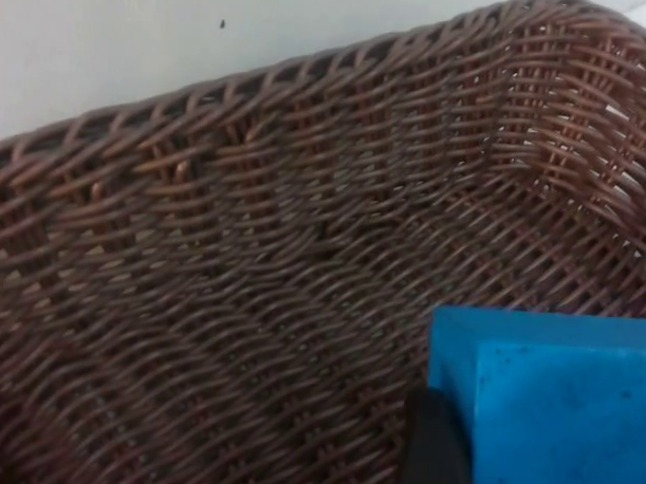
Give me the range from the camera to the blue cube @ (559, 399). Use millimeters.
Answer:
112 millimeters
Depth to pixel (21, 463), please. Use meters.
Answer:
0.170 meters
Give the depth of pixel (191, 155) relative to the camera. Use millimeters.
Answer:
178 millimeters
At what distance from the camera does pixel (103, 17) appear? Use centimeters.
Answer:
16.9 centimeters
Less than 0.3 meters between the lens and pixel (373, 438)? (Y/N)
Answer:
Y
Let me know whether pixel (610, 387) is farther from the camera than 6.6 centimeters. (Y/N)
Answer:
Y
